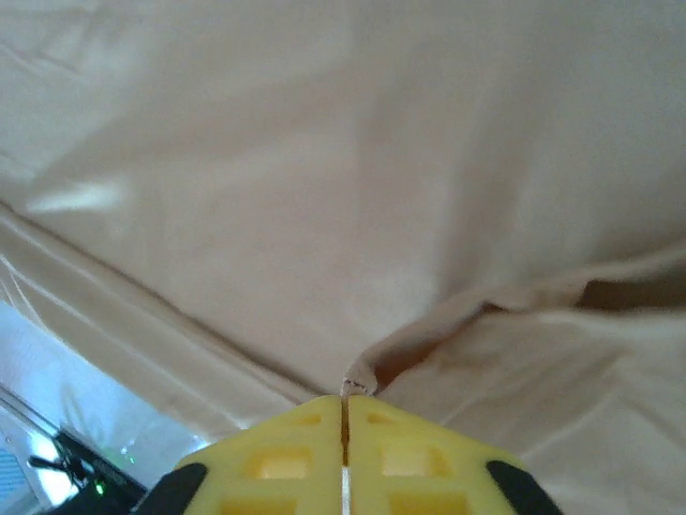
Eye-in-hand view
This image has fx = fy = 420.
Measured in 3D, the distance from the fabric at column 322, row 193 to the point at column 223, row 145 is 0.048 m.
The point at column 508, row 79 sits 0.108 m from the camera.
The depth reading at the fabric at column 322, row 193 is 0.152 m.
